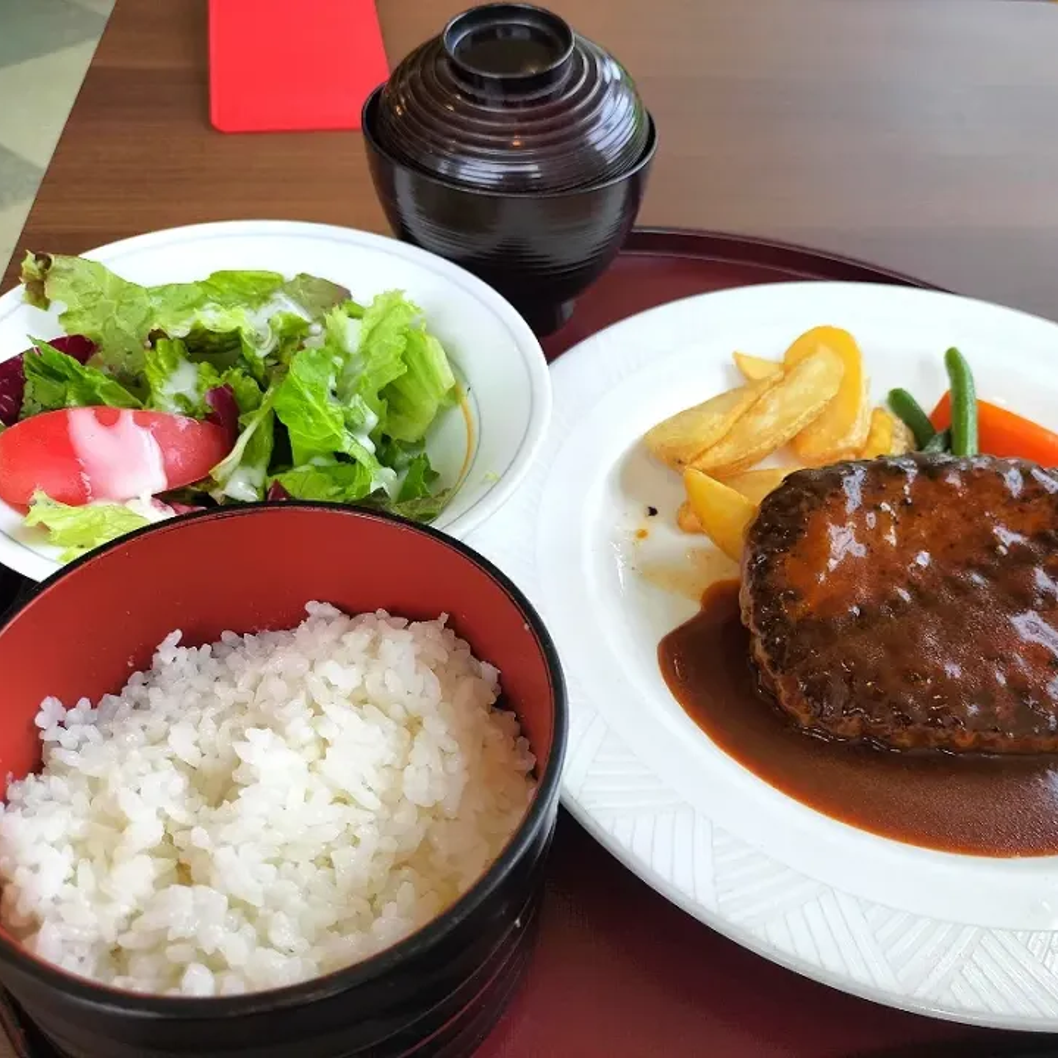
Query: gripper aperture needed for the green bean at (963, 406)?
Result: 0.9 cm
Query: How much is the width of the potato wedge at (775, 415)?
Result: 2.2 cm
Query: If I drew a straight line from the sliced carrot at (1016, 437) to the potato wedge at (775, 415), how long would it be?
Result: 8.4 cm
